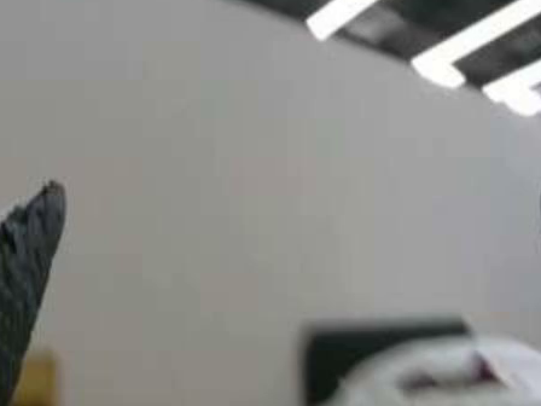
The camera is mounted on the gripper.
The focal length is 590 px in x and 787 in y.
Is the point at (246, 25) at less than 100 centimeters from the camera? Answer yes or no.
no
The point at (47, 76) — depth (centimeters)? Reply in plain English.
In camera coordinates, the point at (47, 76) has a depth of 230.2 centimeters.
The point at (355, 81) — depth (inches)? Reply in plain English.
In camera coordinates, the point at (355, 81) has a depth of 134.3 inches.
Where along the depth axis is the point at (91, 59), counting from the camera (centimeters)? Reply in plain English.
The point at (91, 59) appears at a camera distance of 242.7 centimeters.
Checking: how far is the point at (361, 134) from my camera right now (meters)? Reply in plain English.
The point at (361, 134) sits 3.368 meters from the camera.
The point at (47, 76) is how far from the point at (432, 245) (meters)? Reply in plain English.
The real-world distance between the point at (432, 245) and the point at (47, 76) is approximately 2.326 meters.
